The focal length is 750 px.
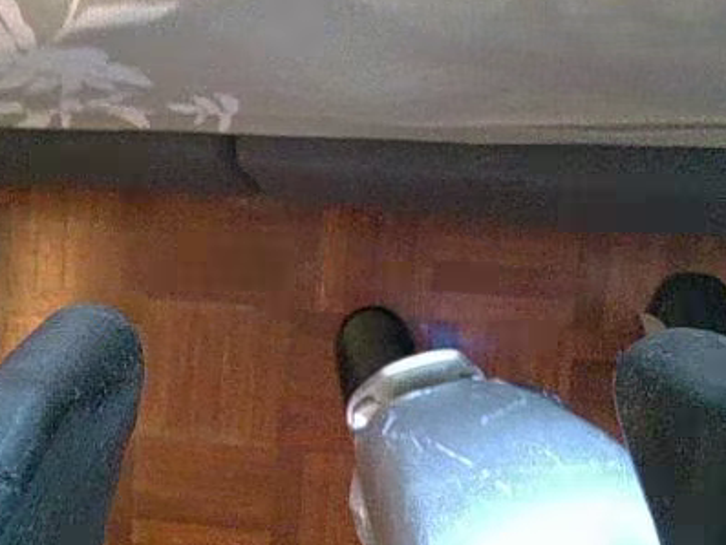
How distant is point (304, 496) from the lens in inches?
26.12

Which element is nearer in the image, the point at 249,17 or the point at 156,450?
the point at 249,17

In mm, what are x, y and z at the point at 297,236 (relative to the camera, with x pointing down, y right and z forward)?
(-31, -61, 661)

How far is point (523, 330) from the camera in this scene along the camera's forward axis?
2.175 feet

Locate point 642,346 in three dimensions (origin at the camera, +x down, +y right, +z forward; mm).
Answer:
(10, 37, 100)

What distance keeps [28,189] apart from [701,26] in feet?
1.89

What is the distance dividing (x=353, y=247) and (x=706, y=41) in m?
0.43

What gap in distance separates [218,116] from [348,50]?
97 mm

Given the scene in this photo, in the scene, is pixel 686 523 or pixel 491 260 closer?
pixel 686 523

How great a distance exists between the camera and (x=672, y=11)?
0.25 meters

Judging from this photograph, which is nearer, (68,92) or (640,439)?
(640,439)

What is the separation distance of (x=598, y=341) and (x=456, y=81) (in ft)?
1.42

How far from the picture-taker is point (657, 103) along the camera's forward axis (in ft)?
0.98

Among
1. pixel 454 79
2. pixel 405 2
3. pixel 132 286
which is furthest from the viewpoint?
pixel 132 286

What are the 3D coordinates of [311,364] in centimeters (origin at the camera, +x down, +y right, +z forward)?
(8.4, -4.8, 66.4)

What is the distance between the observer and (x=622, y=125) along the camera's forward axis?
32.2 cm

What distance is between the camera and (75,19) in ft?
0.83

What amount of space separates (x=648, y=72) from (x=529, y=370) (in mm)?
421

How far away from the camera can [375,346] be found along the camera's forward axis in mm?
612

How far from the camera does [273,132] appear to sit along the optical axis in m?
0.36

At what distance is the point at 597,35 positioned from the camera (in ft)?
0.84

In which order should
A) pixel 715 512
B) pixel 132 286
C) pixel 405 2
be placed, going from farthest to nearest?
pixel 132 286 → pixel 405 2 → pixel 715 512

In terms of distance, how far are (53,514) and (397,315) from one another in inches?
23.47
